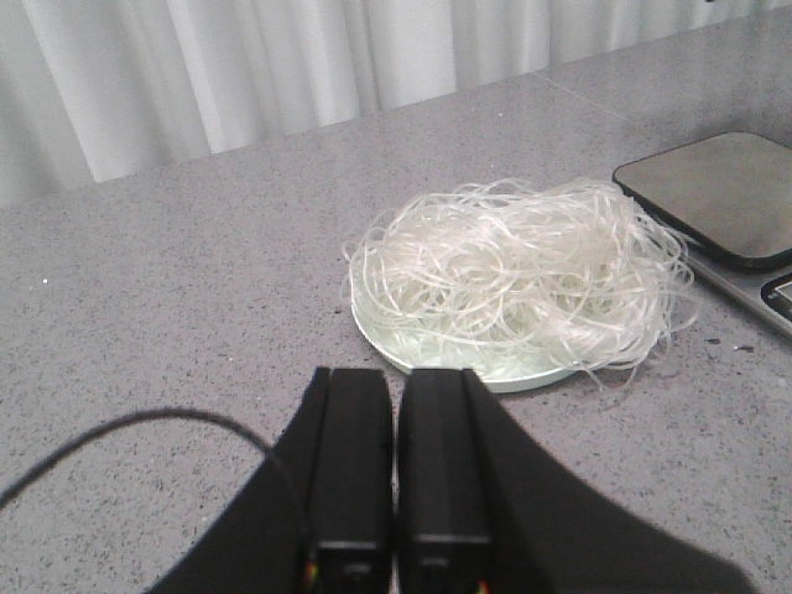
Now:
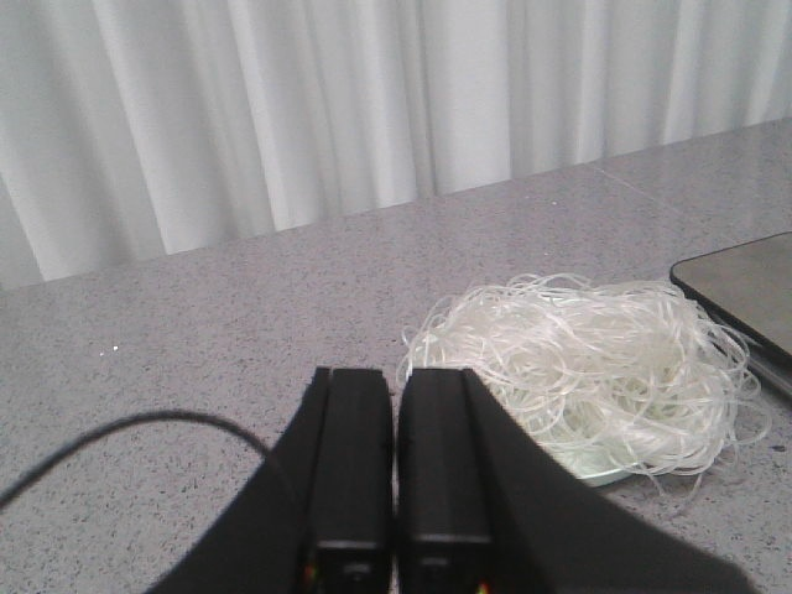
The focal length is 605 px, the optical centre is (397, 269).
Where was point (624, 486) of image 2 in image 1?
[565, 385]
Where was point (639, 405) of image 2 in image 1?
[575, 301]
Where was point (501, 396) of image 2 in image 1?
[442, 301]
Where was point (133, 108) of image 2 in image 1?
[40, 21]
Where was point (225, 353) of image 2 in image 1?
[163, 280]
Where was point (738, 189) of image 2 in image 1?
[681, 94]
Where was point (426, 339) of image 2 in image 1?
[365, 251]
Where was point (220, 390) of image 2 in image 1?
[159, 317]
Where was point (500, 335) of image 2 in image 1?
[438, 240]
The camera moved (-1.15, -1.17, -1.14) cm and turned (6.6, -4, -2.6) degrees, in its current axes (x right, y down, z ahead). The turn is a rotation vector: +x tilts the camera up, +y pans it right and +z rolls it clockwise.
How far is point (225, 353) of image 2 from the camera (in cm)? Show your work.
In image 1: (163, 280)
Lens distortion: small
Corrected for the turn = (163, 280) rotated by (-6.6, 4, 2.6) degrees = (207, 340)
Shift in x = 207 − 225 = -18 px
Pixels from centre = 207 − 397 = -190 px
Depth = (focal length × move right − pixels from centre × move ahead) / shift = (605 × (-1.15) − (-190) × (-1.14)) / (-18) = (-695.75 − 216.6) / (-18) = -912.35 / (-18) = 50.7 cm
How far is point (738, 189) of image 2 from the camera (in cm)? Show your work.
In image 1: (681, 94)
Lens distortion: small
Corrected for the turn = (681, 94) rotated by (-6.6, 4, 2.6) degrees = (733, 177)
Shift in y = 177 − 189 = -12 px
Pixels from centre = 177 − 269 = -92 px
Depth = (focal length × move down − pixels from centre × move ahead) / shift = (605 × (-1.17) − (-92) × (-1.14)) / (-12) = (-707.85 − 104.88) / (-12) = -812.73 / (-12) = 67.7 cm
